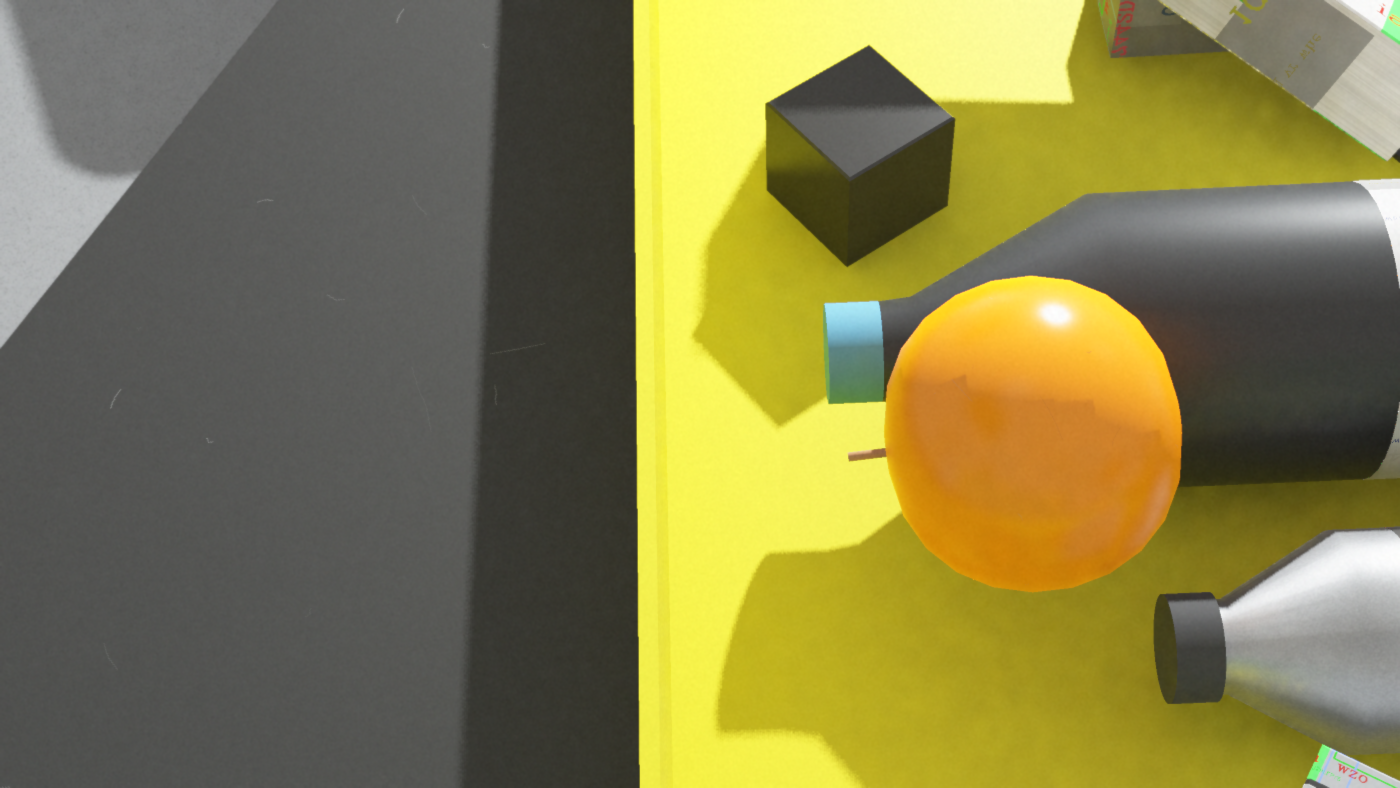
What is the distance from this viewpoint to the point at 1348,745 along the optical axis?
533 millimetres

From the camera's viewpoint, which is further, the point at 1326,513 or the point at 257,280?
the point at 257,280

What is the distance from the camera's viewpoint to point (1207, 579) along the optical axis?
596 millimetres

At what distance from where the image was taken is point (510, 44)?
0.746 meters

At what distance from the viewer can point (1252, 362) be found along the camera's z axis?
55.1 cm

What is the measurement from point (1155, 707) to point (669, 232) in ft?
0.758

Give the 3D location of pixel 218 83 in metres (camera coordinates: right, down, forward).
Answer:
(-0.178, -0.115, 0.740)

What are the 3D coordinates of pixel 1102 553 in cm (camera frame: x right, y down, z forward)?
(10.0, 4.0, 49.9)

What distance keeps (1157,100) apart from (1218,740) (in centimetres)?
25.1

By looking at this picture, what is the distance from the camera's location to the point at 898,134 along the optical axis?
64.7 centimetres

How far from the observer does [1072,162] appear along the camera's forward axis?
27.41 inches

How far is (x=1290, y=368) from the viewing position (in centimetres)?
55.1

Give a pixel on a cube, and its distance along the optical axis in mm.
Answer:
(858, 154), 643 mm

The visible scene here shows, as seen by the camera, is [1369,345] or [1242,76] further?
[1242,76]

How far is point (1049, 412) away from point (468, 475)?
21.7 centimetres

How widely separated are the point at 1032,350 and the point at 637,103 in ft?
0.604

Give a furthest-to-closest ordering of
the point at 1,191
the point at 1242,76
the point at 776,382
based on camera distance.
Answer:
the point at 1,191 > the point at 1242,76 > the point at 776,382

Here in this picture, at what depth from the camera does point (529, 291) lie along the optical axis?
2.216ft
